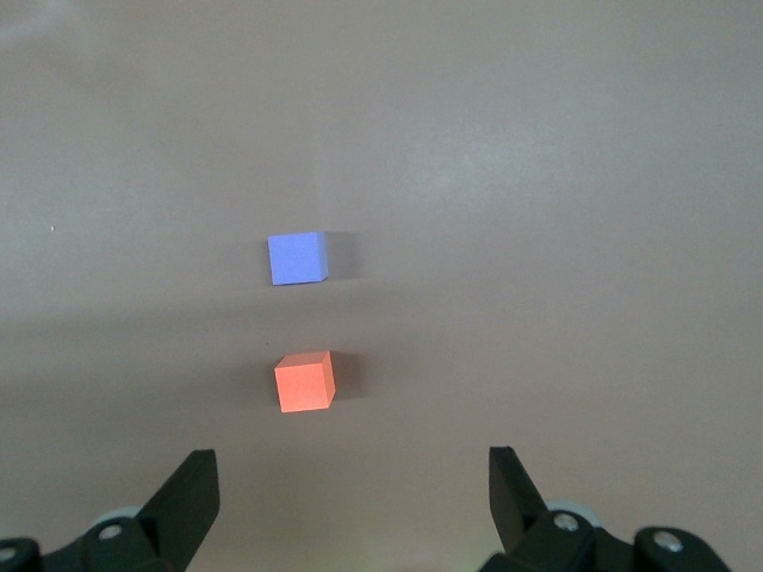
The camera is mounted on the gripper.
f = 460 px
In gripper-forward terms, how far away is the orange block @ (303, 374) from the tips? About 416 millimeters along the axis.
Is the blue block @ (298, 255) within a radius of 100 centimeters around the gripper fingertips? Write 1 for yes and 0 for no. 1
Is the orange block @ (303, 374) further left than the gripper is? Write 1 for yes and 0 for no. 1
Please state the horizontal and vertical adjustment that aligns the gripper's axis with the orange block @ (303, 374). Move the gripper 88 millimeters to the left and 99 millimeters down.
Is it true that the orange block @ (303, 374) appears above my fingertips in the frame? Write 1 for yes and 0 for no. 1.
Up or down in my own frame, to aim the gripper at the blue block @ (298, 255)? For pointing at the blue block @ (298, 255), the required vertical shift in the end effector's frame is up.
